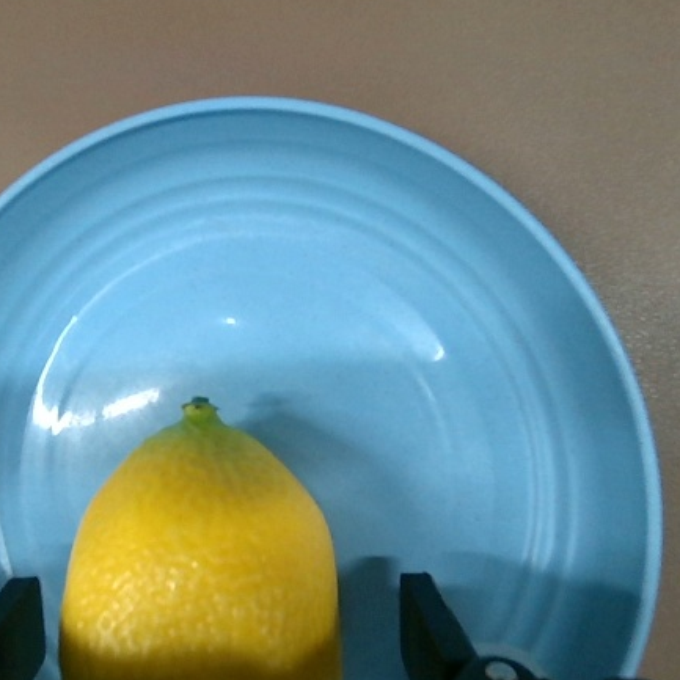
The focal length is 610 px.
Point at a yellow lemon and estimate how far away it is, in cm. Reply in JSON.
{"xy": [203, 580], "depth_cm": 11.1}
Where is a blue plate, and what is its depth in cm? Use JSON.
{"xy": [465, 376], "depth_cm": 15.4}
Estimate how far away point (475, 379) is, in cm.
15.4
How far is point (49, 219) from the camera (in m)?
0.167
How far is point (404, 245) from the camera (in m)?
0.157
